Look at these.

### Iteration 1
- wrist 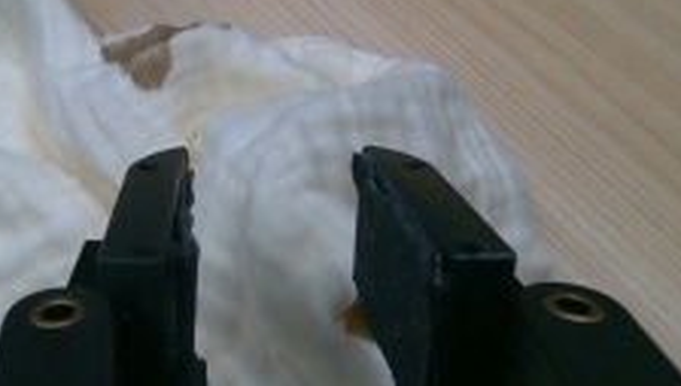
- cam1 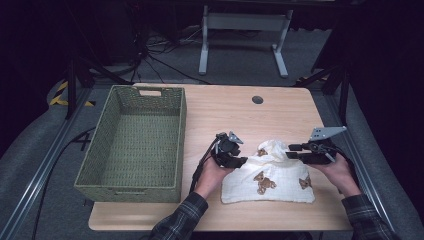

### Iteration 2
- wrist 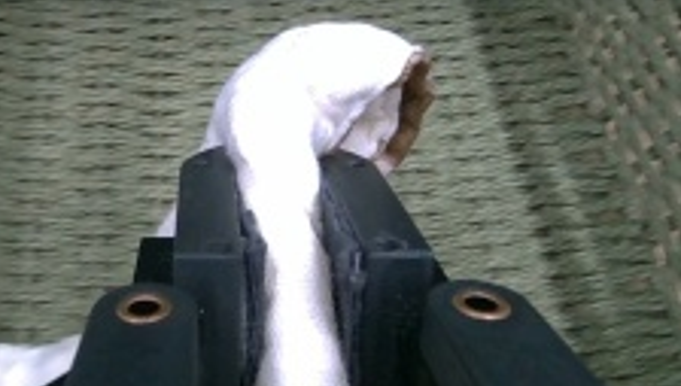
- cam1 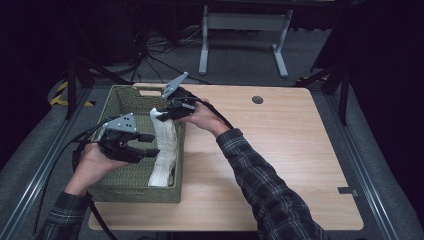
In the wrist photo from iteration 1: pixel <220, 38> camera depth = 19.8 centimeters
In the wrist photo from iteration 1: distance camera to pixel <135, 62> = 19.4 centimeters
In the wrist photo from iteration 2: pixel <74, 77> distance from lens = 27.2 centimeters
